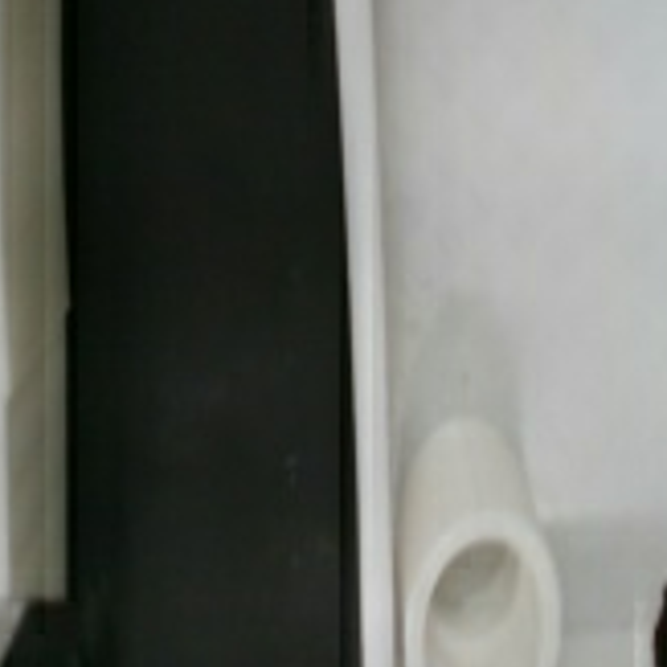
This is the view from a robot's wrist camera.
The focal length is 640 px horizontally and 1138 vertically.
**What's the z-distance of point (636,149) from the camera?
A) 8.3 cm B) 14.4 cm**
B

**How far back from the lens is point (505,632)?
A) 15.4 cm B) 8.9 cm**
A

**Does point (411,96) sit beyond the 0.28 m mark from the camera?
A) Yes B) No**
B

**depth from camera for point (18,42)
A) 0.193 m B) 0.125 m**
B

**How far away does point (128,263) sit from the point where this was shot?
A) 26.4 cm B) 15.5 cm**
B

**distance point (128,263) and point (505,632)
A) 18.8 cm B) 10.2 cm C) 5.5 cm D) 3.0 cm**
B

